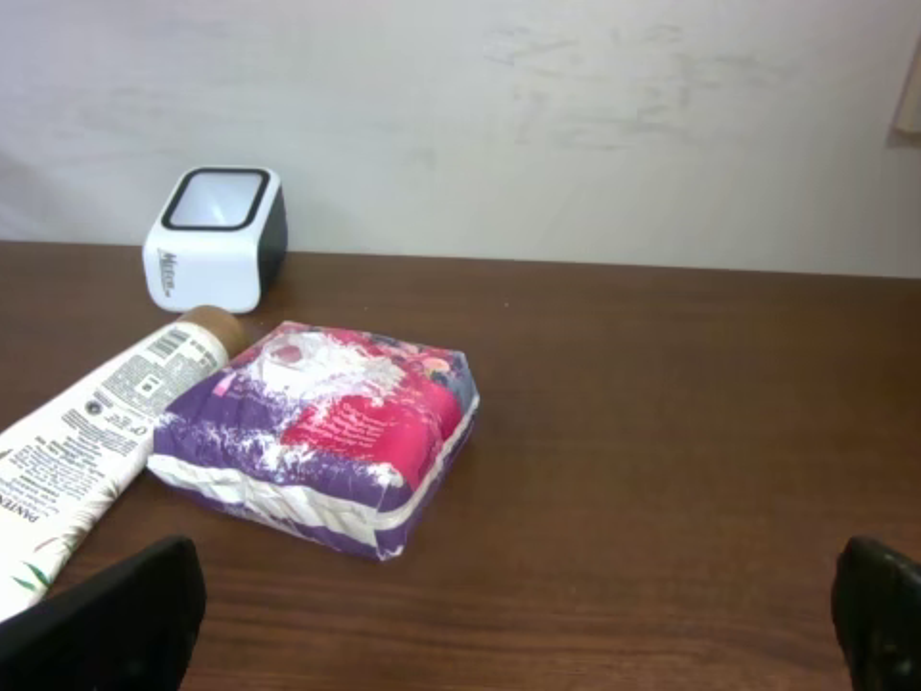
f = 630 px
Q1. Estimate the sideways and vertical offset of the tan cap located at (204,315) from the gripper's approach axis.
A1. 20.0 centimeters to the left, then 8.0 centimeters down

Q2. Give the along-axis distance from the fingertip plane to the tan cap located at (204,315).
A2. 30.1 centimeters

